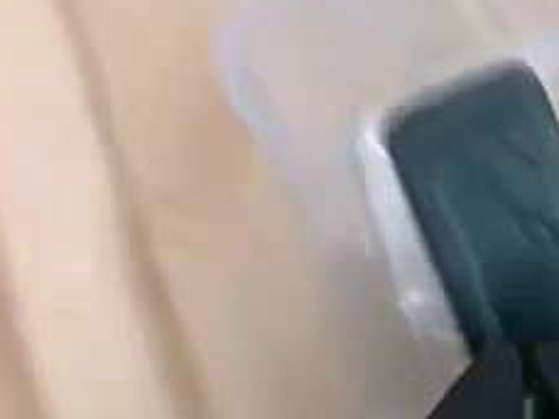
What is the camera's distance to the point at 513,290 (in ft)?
0.43

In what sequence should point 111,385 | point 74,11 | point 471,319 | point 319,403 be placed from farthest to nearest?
point 74,11
point 111,385
point 319,403
point 471,319

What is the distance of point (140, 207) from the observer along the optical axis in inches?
10.00

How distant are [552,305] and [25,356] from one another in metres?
0.18

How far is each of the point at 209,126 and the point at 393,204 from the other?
0.06 metres

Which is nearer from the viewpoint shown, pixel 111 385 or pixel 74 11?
pixel 111 385

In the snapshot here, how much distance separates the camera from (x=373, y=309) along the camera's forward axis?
0.741ft

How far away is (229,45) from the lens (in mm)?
252

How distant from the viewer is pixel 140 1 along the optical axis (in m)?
0.26

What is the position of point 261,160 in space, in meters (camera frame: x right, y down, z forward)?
(-0.004, -0.015, 0.243)

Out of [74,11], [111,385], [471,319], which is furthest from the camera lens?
[74,11]

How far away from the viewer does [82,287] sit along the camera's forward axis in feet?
0.84

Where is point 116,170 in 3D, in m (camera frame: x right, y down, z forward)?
(-0.048, -0.012, 0.258)

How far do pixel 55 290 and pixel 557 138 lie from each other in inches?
6.89

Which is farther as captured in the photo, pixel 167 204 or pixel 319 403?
pixel 167 204

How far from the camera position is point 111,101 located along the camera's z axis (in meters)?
0.26

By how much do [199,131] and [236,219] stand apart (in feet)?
0.10

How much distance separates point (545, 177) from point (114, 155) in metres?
0.16

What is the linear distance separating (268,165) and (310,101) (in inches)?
0.90

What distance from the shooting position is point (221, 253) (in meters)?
0.24

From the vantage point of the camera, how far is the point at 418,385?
8.61 inches

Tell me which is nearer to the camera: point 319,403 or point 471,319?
point 471,319

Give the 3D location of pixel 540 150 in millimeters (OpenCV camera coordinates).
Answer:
(46, -10, 134)
